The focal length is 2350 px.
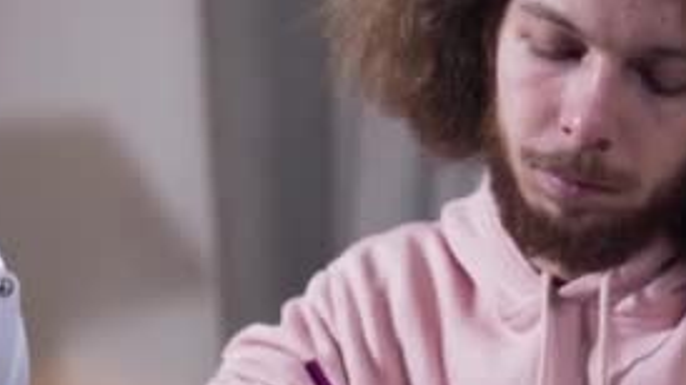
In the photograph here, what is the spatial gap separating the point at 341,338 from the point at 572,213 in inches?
8.8

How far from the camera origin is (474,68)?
1.97 m

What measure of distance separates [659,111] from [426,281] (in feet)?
0.85

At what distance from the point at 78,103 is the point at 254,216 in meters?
0.56

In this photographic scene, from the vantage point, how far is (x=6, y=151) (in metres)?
4.01

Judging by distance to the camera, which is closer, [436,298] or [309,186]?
[436,298]

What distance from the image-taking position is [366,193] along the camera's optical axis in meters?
3.27

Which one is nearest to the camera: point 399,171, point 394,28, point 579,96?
point 579,96

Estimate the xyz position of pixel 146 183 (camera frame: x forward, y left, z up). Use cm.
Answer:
(386, 32, 1)

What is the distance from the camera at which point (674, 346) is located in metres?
1.68

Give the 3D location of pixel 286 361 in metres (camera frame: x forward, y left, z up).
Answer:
(1.76, 0.04, -0.13)

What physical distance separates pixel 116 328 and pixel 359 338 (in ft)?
6.97

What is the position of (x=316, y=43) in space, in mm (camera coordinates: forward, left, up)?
(3494, 39, 221)

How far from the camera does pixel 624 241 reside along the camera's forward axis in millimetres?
1703

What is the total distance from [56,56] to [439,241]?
219cm

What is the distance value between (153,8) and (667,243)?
2231 millimetres

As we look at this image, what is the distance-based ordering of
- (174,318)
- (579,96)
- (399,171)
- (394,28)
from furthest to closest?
1. (174,318)
2. (399,171)
3. (394,28)
4. (579,96)

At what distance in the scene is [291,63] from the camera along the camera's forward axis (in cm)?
351

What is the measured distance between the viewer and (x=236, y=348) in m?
1.82

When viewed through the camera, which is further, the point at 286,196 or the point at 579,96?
the point at 286,196

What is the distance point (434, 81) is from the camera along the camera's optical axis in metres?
1.98

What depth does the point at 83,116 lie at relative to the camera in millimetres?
3928

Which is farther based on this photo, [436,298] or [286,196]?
[286,196]
